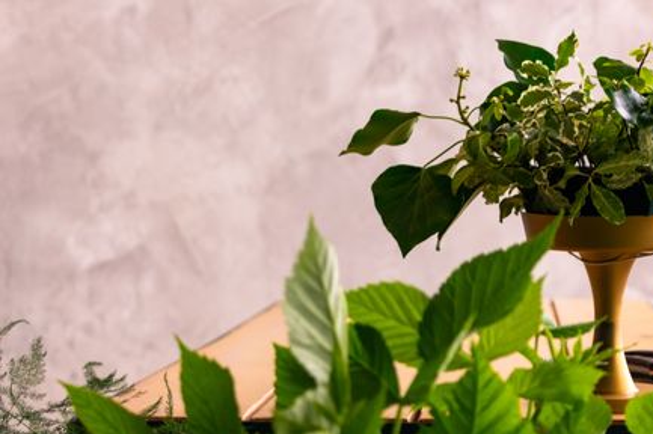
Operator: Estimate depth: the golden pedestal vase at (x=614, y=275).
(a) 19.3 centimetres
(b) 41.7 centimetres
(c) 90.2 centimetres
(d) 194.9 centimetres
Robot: d
